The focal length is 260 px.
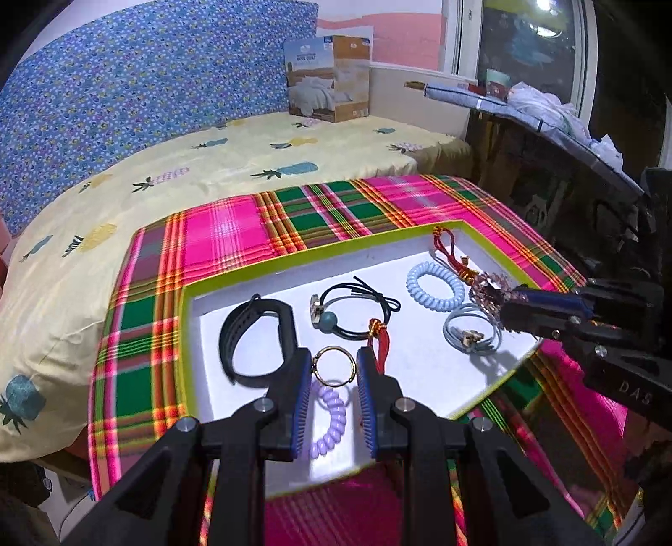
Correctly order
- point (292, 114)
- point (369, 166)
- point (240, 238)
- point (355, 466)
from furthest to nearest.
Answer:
point (292, 114) > point (369, 166) > point (240, 238) > point (355, 466)

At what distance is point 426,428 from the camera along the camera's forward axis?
0.218 feet

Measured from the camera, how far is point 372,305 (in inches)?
7.97

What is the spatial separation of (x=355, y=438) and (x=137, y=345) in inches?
7.00

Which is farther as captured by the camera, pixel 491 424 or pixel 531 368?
pixel 531 368

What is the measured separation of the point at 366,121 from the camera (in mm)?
1187

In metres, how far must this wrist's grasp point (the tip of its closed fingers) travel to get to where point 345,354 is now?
0.036

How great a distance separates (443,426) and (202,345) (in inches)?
6.53

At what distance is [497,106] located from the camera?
0.380 meters

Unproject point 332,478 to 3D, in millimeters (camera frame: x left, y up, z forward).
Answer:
(0, -102, 111)

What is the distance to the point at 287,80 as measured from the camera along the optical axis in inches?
44.87

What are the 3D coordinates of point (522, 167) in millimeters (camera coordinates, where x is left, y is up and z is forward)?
(-940, 601, 916)

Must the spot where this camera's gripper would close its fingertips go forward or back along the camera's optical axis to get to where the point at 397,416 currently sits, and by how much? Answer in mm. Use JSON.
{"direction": "back", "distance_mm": 57}

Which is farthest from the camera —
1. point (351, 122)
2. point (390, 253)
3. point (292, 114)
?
point (292, 114)

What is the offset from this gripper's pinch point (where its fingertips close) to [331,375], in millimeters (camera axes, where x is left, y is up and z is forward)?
(1, -20, 26)

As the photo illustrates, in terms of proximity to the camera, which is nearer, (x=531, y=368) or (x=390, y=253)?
(x=531, y=368)

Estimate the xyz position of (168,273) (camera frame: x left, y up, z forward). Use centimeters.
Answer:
(16.5, 1.6, 22.2)

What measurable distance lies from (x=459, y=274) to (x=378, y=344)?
116mm

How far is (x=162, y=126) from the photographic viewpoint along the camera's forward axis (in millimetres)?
843

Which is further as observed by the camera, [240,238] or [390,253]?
[240,238]

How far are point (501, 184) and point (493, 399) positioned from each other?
1256 millimetres

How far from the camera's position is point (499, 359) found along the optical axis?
0.549ft

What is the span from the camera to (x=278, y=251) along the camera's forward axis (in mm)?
251

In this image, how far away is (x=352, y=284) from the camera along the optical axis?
0.651 ft

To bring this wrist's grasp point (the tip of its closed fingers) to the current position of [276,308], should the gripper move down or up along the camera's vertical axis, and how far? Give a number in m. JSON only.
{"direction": "up", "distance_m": 0.021}

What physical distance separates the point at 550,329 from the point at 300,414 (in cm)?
13.0

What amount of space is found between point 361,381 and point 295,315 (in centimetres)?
10.4
